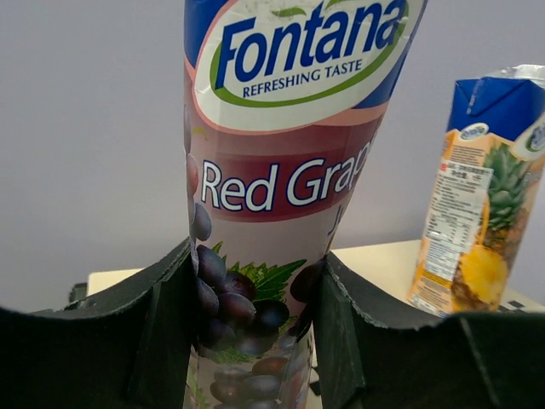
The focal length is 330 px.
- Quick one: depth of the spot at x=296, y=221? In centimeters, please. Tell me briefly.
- In camera coordinates, the spot at x=296, y=221 has a depth of 9.4 centimeters.
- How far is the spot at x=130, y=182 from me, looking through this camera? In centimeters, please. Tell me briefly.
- The spot at x=130, y=182 has a depth from the camera of 36.0 centimeters.
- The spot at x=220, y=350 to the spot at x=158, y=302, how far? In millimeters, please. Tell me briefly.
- Between the spot at x=220, y=350 and the spot at x=158, y=302, the distance is 51 millimeters.
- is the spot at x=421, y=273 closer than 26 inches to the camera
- yes
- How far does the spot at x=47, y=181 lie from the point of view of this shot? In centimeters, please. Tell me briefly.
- The z-distance from the camera to the spot at x=47, y=181 is 32.9 centimeters.
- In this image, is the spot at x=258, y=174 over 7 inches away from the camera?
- no
